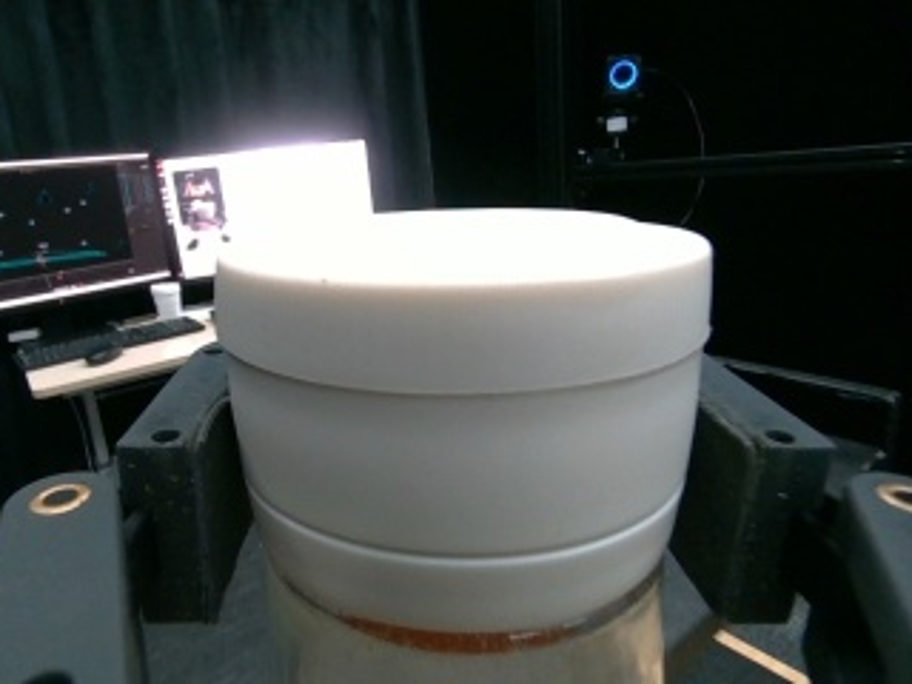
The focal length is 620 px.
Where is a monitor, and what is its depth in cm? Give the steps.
Pixel: (29, 235)
Edges: (17, 162), (36, 306)
Apparent size = √((36 − 17)² + (306 − 162)²) = 145 px
Real size ≈ 35.5 cm
Distance from the camera = focal length × real size ÷ apparent size = 620 × 35.5 ÷ 145 = 151.8 cm
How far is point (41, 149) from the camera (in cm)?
161.9
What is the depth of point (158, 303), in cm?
174.8
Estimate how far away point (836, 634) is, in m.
0.06
